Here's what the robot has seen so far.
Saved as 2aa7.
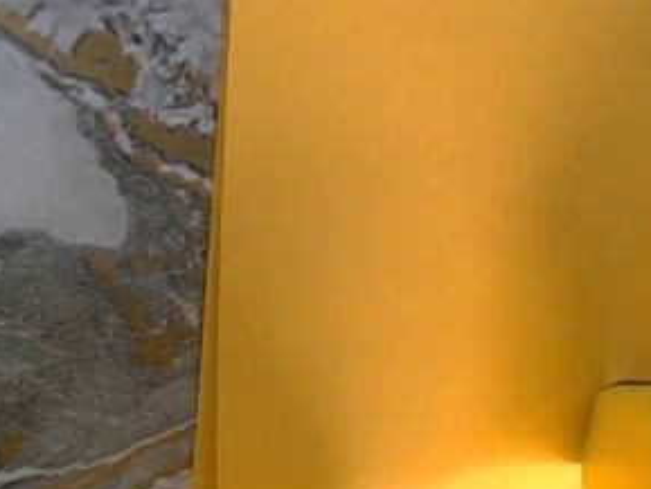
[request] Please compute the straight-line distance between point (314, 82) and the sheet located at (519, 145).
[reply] Estimated: 2.8 cm.
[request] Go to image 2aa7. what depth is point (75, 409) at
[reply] I'd estimate 7.8 cm.
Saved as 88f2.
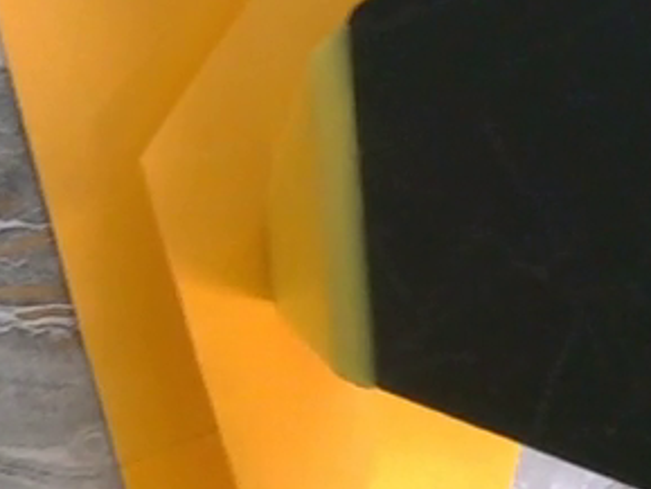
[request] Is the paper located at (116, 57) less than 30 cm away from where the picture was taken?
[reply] Yep
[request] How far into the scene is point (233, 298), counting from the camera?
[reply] 13.0 cm.
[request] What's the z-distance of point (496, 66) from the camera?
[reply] About 7.8 cm from the camera.
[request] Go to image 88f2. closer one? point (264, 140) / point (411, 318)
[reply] That's point (411, 318).
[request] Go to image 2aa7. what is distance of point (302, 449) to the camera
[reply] About 9.3 cm from the camera.
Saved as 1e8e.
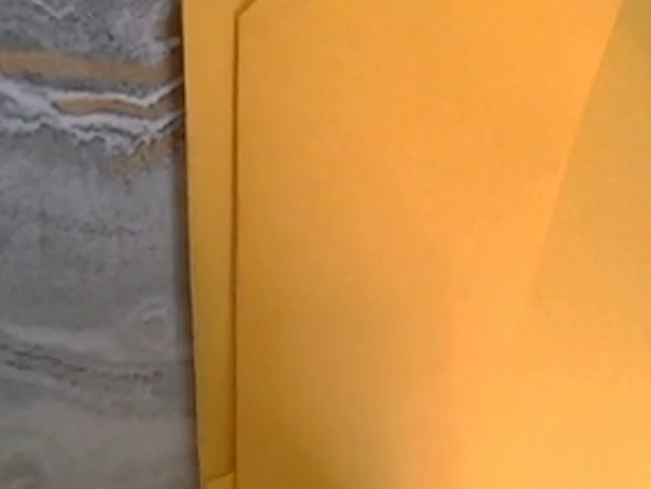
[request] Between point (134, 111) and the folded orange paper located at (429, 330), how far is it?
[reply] Around 4.0 cm.
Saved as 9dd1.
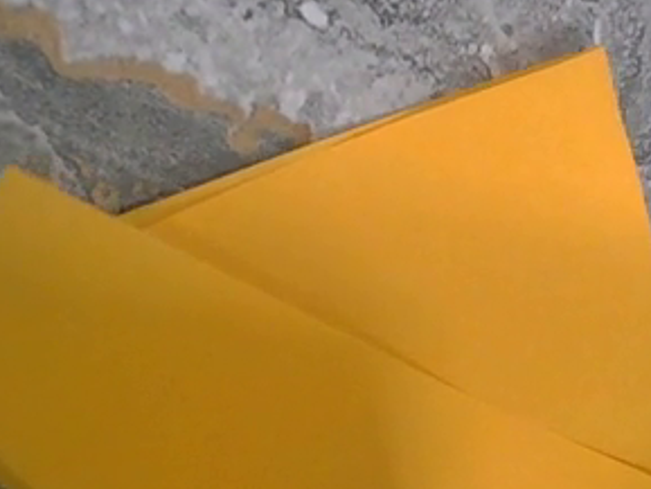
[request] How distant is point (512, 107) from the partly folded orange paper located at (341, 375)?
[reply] It comes to 3.5 cm.
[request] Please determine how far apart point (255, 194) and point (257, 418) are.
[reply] ~2.0 cm
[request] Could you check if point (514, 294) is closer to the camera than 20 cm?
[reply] Yep
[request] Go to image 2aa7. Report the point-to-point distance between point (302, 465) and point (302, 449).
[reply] roughly 0.2 cm
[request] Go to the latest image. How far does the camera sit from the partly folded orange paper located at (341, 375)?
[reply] Close to 8.5 cm.
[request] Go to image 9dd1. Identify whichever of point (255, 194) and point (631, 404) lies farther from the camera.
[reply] I think point (631, 404).
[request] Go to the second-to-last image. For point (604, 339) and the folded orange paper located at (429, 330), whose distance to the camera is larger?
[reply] Point (604, 339) is the farther one.
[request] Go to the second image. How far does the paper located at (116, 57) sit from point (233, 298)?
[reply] Around 3.9 cm.
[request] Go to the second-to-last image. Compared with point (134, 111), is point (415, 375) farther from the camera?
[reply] Yep
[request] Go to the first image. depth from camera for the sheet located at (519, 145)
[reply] 9.9 cm or so.
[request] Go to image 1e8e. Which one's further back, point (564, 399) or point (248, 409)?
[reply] Point (564, 399) sits farther back.
